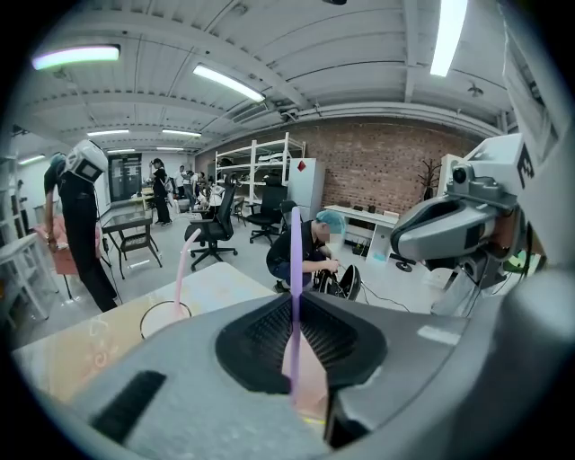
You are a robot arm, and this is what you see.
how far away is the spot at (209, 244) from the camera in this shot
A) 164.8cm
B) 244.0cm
A
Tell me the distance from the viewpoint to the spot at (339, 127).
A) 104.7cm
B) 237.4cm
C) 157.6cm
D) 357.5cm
B
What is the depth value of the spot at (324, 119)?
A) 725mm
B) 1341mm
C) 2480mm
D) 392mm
C
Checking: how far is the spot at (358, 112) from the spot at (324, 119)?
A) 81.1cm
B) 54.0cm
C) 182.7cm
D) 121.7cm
A
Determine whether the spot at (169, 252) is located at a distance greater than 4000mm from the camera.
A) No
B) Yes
A
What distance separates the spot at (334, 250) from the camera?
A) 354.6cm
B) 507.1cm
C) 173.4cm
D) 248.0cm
D
